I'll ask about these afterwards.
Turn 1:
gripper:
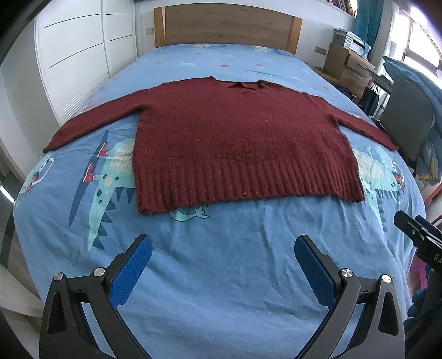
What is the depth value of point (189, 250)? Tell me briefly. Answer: Around 19.7 centimeters.
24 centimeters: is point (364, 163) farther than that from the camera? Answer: yes
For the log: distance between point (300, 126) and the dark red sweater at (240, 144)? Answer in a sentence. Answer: My estimate is 15.6 centimeters.
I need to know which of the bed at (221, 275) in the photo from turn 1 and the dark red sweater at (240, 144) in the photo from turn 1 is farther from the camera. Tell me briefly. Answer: Probably the dark red sweater.
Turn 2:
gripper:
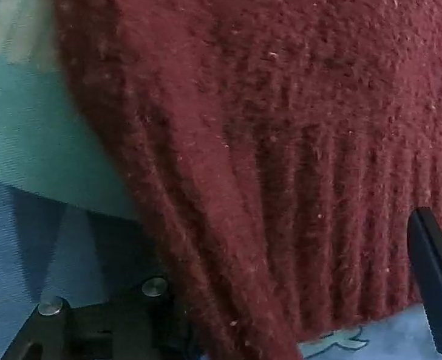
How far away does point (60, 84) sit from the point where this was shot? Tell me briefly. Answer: Approximately 10.9 centimeters.
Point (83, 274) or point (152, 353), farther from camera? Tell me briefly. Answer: Looks like point (83, 274).
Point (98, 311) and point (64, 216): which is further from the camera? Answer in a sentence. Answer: It's point (64, 216).
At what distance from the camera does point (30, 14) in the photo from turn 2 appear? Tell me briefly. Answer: Approximately 10.2 centimeters.
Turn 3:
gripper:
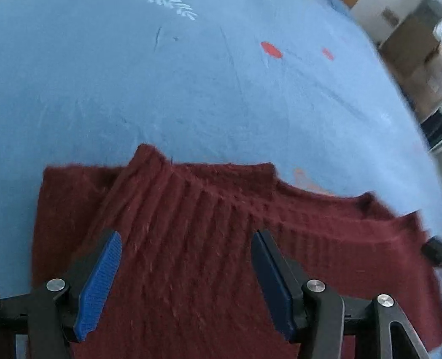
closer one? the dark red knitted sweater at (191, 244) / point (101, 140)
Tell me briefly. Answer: Closer: the dark red knitted sweater at (191, 244)
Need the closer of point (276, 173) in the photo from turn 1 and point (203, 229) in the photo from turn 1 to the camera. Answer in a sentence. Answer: Point (203, 229) in the photo from turn 1 is in front.
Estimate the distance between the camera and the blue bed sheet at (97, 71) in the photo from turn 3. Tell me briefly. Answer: Estimated at 26.5 centimeters.
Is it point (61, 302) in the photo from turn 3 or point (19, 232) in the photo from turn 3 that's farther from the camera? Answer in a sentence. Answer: That's point (19, 232) in the photo from turn 3.
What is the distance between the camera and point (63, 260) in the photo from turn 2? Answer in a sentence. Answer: I'd say 11.2 centimeters.
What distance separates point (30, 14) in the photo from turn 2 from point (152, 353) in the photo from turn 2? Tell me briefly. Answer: About 10.2 centimeters.
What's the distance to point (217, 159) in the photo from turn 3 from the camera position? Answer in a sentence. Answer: The camera is 27.9 centimeters from point (217, 159) in the photo from turn 3.
